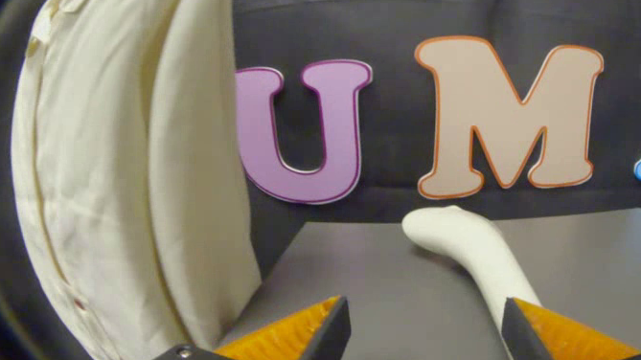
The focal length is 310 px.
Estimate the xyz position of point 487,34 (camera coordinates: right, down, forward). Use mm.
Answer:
(262, -292, 426)

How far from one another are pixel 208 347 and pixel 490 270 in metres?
0.242

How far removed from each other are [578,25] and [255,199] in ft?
2.537

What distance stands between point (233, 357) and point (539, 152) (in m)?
0.577

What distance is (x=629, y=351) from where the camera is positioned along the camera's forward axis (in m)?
0.051

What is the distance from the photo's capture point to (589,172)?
0.438m

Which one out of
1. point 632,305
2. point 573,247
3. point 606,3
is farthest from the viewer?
point 606,3

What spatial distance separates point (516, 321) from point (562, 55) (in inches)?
21.62

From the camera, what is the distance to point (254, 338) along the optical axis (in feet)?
0.368

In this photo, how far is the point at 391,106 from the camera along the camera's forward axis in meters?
0.520

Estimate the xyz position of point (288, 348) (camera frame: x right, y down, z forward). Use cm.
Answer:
(-1.8, 7.2, 10.5)

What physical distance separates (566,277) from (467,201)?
0.326 meters

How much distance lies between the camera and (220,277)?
23.2 cm

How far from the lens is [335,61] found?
519mm

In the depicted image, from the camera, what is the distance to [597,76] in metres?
0.377

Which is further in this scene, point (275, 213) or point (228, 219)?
point (275, 213)

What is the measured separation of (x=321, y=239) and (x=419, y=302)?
176 millimetres

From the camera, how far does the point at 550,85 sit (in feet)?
1.365

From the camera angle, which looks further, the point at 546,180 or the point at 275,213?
the point at 275,213

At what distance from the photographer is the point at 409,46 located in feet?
1.554

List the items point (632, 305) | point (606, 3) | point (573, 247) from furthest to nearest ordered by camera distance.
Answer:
1. point (606, 3)
2. point (573, 247)
3. point (632, 305)

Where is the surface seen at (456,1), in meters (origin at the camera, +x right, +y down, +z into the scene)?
(0.203, -0.361, 0.424)
